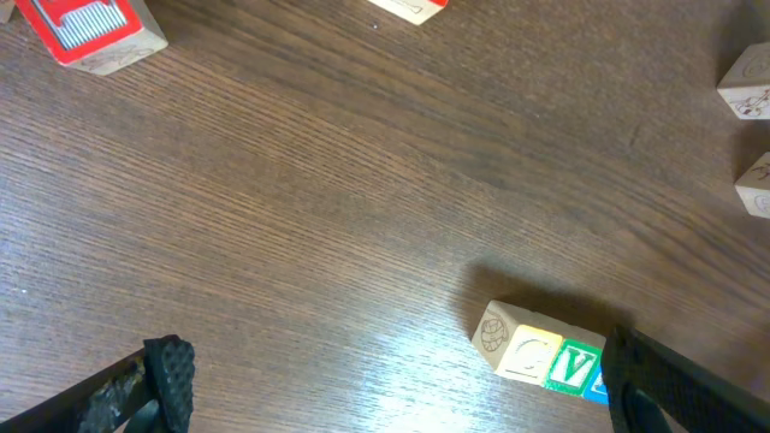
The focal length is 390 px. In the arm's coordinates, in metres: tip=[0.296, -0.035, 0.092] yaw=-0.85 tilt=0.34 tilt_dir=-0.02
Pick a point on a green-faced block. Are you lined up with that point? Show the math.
Green-faced block: pixel (575, 365)
Going straight down, the gripper lands at: (335, 242)
Gap right in the picture ≈ 0.126 m
Gap up in the picture ≈ -0.068 m
Picture right, in the arm's axes = (cos(yaw), sin(yaw)) = (cos(-0.85), sin(-0.85)) = (0.660, -0.751)
Picture up, in the arm's axes = (-sin(yaw), cos(yaw)) = (0.751, 0.660)
Move = gap right · picture right + gap up · picture up = 0.126 · (0.660, -0.751) + (-0.068) · (0.751, 0.660) = (0.032, -0.140) m
New position = tip + move = (0.296, -0.035) + (0.032, -0.140) = (0.328, -0.175) m
Distance to move = √(0.032² + (-0.140)²) = 0.144 m
Lined up (within 0.02 m)? 0.144 ≥ 0.02, so no
